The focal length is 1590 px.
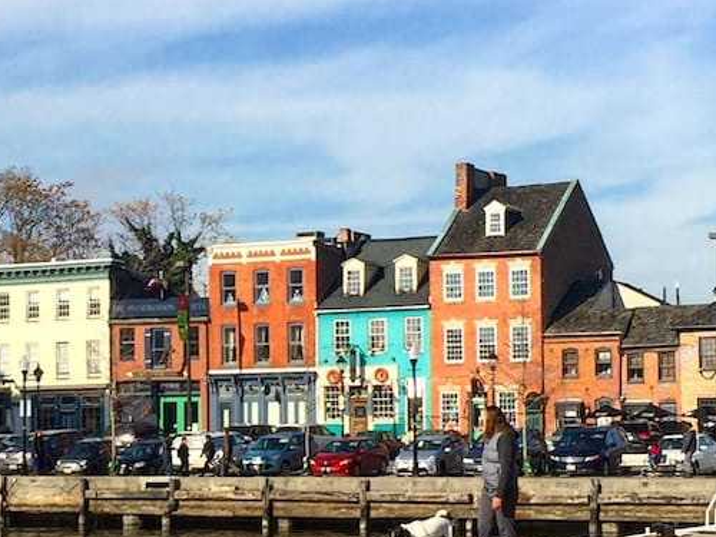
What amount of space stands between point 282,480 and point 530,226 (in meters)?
34.1

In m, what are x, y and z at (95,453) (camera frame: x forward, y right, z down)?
(59.78, -9.99, 7.02)

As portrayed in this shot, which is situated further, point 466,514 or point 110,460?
point 110,460

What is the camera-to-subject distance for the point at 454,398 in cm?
7769

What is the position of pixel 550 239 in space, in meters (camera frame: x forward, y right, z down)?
(78.88, 9.41, -1.36)

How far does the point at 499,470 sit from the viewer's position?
58.3 feet

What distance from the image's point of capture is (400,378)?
78.5 meters

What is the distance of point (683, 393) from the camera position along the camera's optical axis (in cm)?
7473

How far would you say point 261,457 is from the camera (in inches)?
2194

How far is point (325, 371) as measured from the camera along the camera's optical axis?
261 feet

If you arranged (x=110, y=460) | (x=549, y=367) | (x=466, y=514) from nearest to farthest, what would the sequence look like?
(x=466, y=514), (x=110, y=460), (x=549, y=367)

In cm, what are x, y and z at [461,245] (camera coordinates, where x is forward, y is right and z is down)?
(7976, 514, -111)

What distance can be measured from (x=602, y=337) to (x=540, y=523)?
101ft

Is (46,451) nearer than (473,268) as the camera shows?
Yes

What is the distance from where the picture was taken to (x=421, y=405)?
77638 millimetres

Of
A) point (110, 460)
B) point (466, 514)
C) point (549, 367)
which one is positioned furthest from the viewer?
point (549, 367)

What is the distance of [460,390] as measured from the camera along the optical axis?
77798 millimetres

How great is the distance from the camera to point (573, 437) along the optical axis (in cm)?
5205

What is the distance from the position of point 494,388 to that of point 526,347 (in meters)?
3.50

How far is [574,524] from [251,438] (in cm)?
2261

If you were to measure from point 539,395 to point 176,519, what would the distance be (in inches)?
1135

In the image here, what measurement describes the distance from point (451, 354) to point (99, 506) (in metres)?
31.3

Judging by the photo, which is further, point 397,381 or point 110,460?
point 397,381
